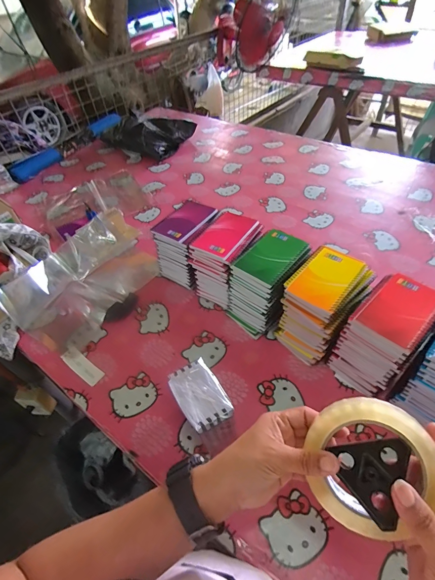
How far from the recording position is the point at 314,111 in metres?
2.038

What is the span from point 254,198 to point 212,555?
848 millimetres

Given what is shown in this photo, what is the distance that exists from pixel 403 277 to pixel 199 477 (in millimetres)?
418

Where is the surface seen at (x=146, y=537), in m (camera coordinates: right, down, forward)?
(-0.062, 0.218, 0.269)

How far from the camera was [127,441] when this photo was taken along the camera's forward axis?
1.649 ft

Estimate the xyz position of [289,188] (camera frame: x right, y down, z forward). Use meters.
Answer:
(0.231, -0.327, 0.984)

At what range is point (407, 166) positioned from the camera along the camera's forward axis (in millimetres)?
1025

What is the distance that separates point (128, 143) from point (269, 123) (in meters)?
1.600

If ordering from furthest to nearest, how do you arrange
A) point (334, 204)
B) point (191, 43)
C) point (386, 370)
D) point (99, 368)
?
point (191, 43), point (334, 204), point (99, 368), point (386, 370)

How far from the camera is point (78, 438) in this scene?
3.448 ft

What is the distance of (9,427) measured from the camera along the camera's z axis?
49.62 inches

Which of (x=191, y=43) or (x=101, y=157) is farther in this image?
(x=191, y=43)

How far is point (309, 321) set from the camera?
1.656 feet

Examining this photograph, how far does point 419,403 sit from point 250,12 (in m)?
1.873

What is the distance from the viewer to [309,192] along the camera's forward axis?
3.123ft

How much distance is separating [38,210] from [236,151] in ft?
2.424

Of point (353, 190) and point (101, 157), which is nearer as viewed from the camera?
point (353, 190)

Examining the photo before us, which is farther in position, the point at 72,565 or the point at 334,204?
the point at 334,204

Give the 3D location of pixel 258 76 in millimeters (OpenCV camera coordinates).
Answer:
(277, -1435, 2050)

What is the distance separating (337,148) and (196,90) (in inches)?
39.99

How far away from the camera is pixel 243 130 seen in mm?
1314

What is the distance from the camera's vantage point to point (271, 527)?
1.365 feet

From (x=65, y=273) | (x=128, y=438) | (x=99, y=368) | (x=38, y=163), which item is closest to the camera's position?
(x=128, y=438)
